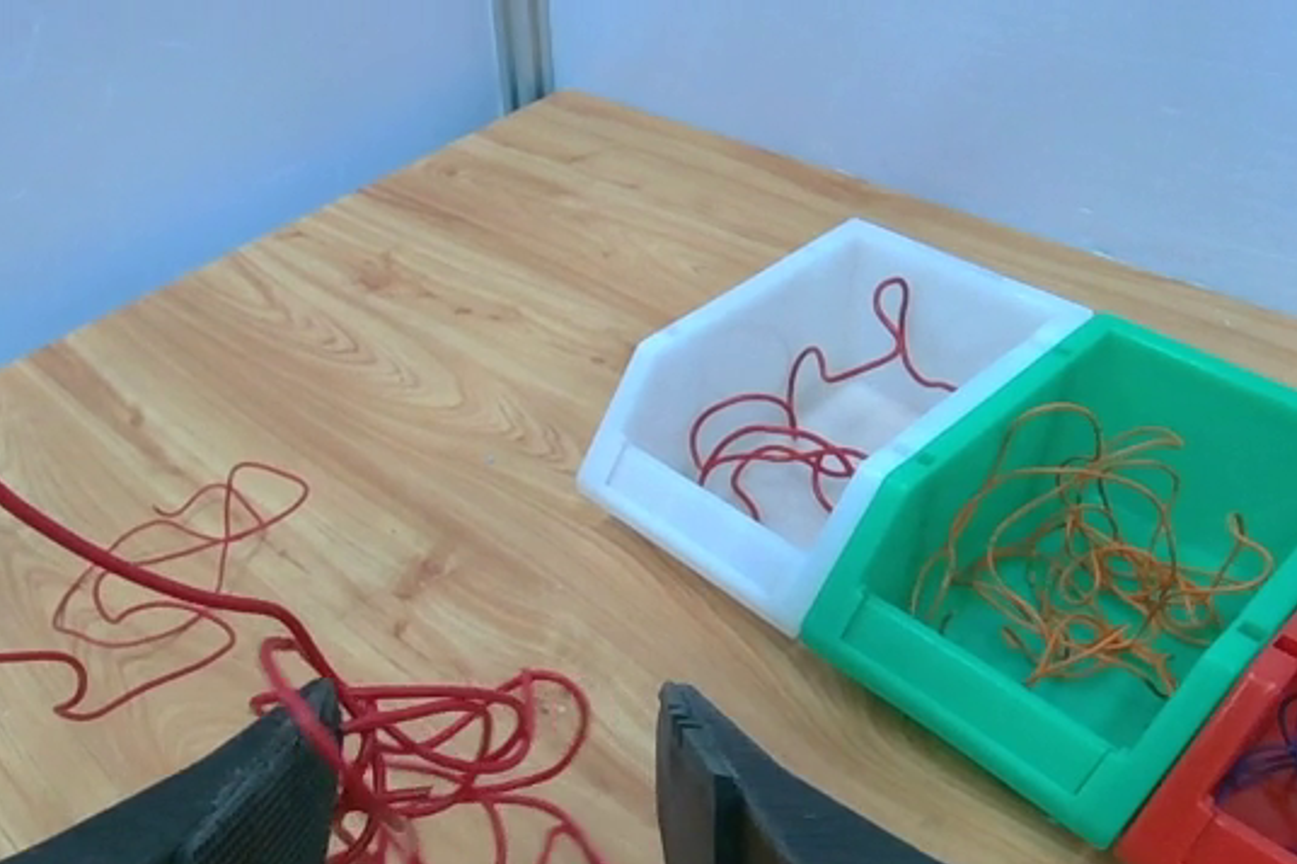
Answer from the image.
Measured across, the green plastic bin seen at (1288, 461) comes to 12.2 centimetres.
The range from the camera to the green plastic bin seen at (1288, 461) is 37.6 centimetres.
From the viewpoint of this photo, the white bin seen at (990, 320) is 44.3 centimetres away.
